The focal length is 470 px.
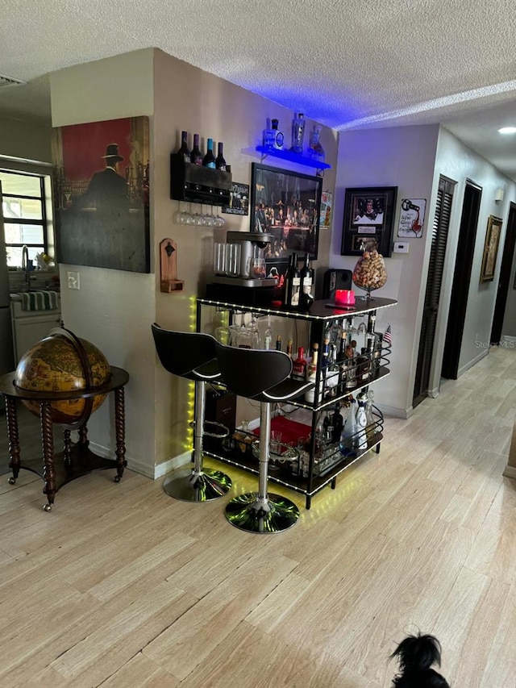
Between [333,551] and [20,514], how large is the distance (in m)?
1.68

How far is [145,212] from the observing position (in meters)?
2.67

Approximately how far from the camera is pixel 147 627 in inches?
73.4

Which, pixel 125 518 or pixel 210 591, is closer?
pixel 210 591

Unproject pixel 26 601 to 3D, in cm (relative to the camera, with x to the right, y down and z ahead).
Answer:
(-97, 107, 197)

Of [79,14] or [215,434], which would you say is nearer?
[79,14]

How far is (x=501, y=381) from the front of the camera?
5465mm

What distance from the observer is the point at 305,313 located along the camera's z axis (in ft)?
8.17

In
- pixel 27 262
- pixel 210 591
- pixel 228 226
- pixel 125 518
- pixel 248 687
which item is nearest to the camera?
pixel 248 687

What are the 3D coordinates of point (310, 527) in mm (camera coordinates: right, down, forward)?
(288, 997, 2574)

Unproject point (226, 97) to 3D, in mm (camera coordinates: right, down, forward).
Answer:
(-201, -1553, 2975)

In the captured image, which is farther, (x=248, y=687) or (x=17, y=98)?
(x=17, y=98)

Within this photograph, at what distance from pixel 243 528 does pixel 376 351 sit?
56.2 inches

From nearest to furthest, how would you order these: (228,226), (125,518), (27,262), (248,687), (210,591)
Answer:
(248,687) < (210,591) < (125,518) < (228,226) < (27,262)

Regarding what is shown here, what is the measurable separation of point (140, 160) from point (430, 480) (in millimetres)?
2686

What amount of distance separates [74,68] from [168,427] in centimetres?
227

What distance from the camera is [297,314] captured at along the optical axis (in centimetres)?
250

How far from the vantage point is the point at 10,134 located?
4.45 m

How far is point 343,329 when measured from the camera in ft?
9.85

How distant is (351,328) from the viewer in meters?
3.05

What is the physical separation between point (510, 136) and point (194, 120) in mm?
2839

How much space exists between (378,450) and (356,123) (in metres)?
2.64

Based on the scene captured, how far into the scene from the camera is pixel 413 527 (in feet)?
8.57
